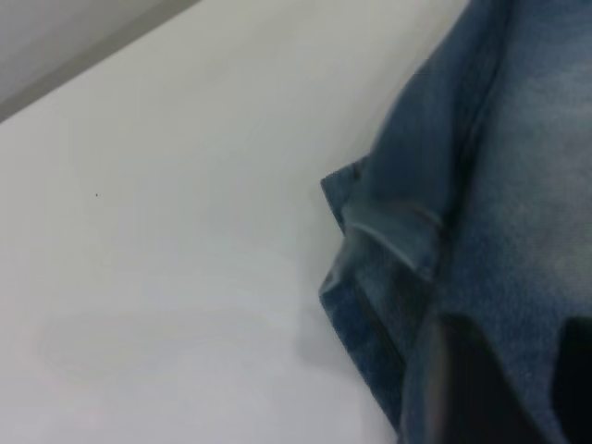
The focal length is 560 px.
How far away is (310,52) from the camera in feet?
0.800

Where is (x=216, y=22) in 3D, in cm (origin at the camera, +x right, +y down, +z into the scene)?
(-3.8, -9.2, 25.5)

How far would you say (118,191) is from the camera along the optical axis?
269 mm

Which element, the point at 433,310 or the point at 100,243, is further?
the point at 100,243

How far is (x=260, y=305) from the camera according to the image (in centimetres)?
25.1

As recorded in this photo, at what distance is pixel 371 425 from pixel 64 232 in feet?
0.557

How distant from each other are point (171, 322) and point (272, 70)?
4.84 inches

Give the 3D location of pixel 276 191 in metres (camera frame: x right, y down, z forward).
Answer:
(-0.011, -0.016, 0.249)

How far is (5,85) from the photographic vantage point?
29.7cm

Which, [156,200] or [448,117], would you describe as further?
[156,200]

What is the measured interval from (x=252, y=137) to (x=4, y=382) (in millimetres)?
178

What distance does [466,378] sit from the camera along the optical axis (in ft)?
0.320

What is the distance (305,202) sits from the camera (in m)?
0.245

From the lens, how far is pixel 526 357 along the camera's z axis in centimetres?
19.4

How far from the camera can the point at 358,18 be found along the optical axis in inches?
9.38

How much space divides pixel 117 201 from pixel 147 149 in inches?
1.13
